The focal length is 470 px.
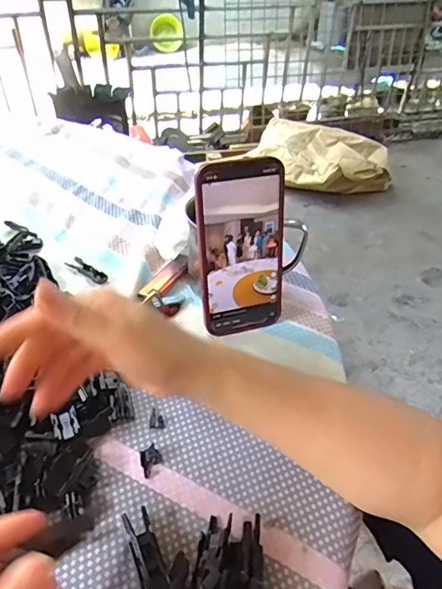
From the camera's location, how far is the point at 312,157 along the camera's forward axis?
2.346 meters

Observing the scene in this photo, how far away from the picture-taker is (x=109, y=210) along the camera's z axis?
0.611 m

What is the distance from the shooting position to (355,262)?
6.418 ft

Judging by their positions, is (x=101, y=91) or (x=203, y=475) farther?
(x=101, y=91)

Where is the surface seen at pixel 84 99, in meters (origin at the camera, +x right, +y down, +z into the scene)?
(-0.679, -0.967, 2.312)

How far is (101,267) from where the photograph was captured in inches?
20.34

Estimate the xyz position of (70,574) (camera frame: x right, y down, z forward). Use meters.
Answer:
(-0.091, 0.170, 0.283)

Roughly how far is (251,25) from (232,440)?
105.49 inches

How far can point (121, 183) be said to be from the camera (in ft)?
2.194

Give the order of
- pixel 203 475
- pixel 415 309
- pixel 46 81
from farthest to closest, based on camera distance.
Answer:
1. pixel 46 81
2. pixel 415 309
3. pixel 203 475

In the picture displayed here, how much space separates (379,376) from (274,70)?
6.450 ft

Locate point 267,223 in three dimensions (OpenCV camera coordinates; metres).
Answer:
(0.040, -0.062, 0.406)

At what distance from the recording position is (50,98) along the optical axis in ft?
7.421

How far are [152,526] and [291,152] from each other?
7.291 ft

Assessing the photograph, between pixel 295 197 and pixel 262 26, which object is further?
pixel 262 26

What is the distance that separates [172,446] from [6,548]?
151mm

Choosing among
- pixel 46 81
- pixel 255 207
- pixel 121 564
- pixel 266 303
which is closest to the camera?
pixel 121 564

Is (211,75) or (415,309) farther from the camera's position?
(211,75)

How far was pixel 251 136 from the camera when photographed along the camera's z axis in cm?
277.9

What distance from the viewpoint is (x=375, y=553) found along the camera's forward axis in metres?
0.461

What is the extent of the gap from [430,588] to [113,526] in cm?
29.1

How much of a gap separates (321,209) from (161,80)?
4.040ft

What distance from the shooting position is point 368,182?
2235 mm
